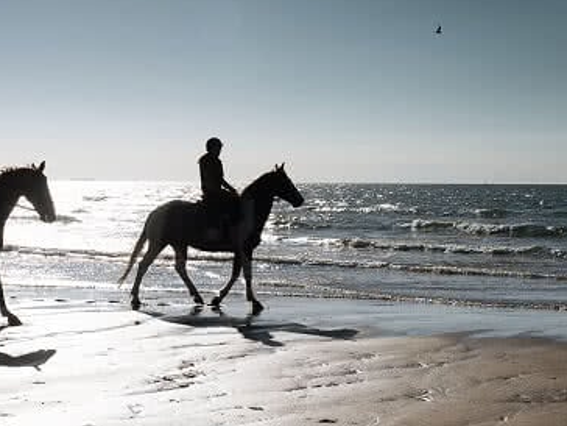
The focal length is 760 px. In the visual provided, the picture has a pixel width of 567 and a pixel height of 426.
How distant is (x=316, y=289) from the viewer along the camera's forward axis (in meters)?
17.8

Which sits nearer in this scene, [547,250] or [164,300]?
[164,300]

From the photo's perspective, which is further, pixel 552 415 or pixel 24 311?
pixel 24 311

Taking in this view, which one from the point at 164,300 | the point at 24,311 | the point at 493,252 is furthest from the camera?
the point at 493,252

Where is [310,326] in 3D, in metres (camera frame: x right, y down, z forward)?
(0.38, 1.60, 10.84)

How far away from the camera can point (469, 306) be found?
14.5 m

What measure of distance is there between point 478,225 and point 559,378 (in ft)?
137

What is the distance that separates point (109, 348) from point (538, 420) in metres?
4.72

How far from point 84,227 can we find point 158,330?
4124 cm

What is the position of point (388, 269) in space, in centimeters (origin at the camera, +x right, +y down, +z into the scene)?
(318, 169, 2316)

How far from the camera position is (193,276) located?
20.4 meters

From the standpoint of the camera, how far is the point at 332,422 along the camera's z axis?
534 cm

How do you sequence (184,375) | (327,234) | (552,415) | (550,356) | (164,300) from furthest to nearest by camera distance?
(327,234) > (164,300) > (550,356) > (184,375) > (552,415)

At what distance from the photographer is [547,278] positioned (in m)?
20.7

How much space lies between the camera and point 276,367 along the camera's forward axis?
292 inches

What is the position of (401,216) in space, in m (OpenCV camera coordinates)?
(9.93, 0.25, 64.38)

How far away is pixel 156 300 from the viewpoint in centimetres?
1453

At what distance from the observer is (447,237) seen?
42.0m

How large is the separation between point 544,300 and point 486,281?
4.15 m

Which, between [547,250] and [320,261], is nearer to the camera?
[320,261]

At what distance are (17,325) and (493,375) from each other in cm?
630

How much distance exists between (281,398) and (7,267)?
698 inches

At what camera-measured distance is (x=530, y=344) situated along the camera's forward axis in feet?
30.5
